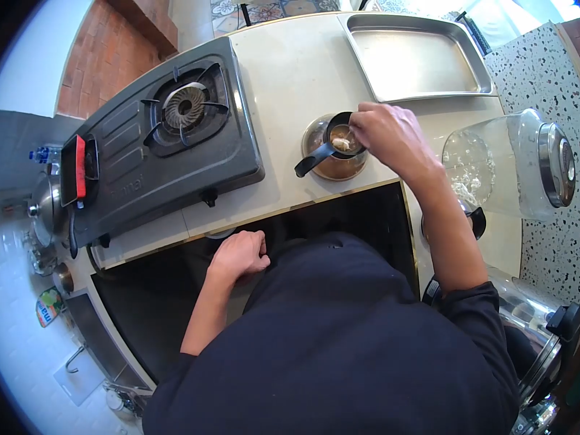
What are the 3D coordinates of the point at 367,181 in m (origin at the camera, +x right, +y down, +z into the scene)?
(0.200, -0.096, 0.552)

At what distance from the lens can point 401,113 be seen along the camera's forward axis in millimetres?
265

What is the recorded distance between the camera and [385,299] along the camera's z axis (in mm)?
267

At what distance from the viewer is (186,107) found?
442mm

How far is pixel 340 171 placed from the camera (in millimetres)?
502

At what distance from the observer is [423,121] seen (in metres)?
0.508

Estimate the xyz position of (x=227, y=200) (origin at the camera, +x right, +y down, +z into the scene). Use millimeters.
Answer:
(-164, -45, 565)

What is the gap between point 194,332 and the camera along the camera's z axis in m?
0.356

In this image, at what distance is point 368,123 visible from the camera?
277 mm

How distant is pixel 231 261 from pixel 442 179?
0.361 meters

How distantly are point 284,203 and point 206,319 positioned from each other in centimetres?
33.2

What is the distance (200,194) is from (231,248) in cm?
15.7

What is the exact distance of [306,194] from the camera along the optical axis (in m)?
0.557

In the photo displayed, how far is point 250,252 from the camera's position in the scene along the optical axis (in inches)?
16.51

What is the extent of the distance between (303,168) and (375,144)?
14.0cm

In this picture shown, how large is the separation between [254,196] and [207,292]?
0.898 feet

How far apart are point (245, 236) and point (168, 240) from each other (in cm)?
29.3

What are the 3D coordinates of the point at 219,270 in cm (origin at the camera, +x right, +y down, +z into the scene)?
(-12.6, 9.3, 37.8)
